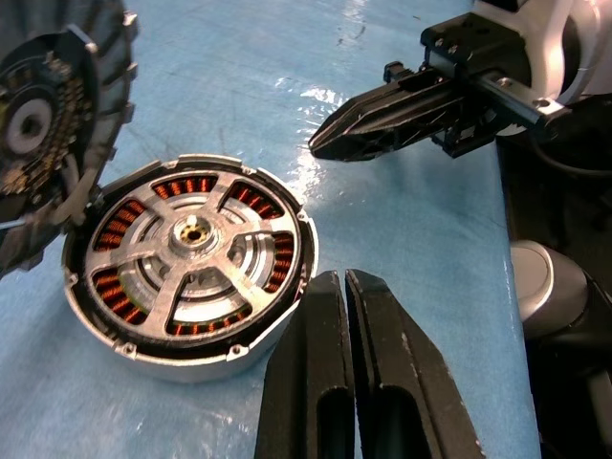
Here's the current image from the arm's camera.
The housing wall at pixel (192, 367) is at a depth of 0.126 m.
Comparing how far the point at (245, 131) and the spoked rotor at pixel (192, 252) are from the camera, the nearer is the spoked rotor at pixel (192, 252).
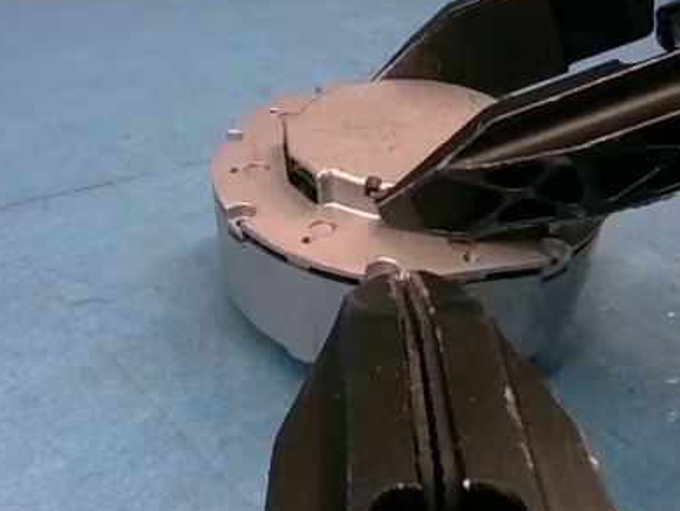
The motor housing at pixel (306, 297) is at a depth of 0.132 m.
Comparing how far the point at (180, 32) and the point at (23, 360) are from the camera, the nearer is the point at (23, 360).
